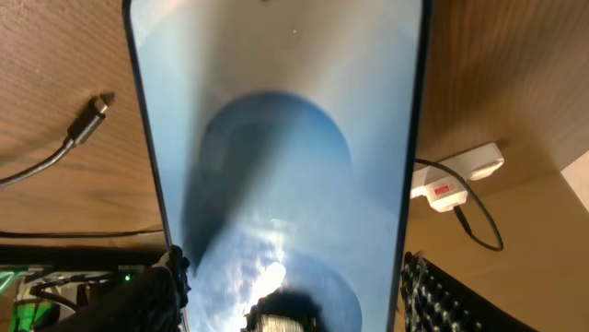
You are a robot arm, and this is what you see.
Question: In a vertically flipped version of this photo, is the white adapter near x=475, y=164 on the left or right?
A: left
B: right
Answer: B: right

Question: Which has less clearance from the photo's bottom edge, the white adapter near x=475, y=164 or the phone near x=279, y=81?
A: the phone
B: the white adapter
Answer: B: the white adapter

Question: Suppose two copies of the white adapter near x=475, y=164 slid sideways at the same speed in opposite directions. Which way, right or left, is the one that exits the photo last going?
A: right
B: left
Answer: B: left

